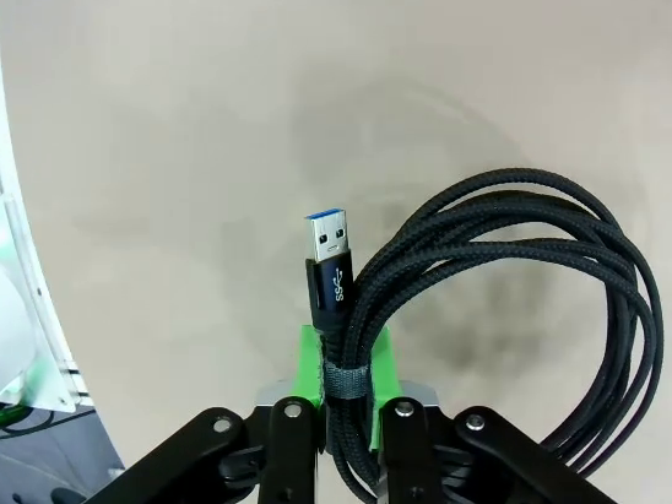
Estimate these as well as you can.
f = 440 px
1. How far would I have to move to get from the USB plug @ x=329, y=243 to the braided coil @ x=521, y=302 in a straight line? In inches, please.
4.1 inches
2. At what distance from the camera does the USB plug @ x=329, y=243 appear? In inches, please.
5.1 inches
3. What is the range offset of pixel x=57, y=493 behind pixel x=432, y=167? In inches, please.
66.6 inches
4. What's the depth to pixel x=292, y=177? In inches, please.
6.6 inches
